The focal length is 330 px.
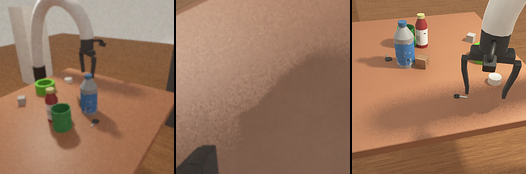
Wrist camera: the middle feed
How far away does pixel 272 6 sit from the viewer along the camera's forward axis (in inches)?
7.28

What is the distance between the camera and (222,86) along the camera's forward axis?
0.670 feet

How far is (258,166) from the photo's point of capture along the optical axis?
0.216m

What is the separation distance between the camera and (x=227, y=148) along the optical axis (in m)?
0.216
